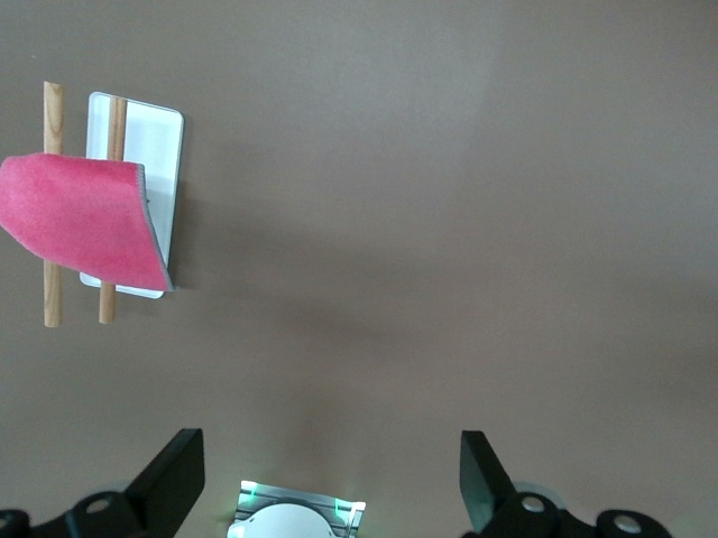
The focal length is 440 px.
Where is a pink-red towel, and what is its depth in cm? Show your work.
Location: (75, 210)
Opposite edges: (81, 271), (93, 160)
Size in the image = sqrt((93 - 81)^2 + (271 - 160)^2) = 112 px
Physical size ≈ 11.3 cm
Distance from the camera = focal length * physical size / size in the image = 440 * 11.3 / 112 = 44.4 cm
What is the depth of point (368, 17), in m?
0.485
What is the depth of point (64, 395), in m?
0.621
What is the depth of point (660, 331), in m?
0.614
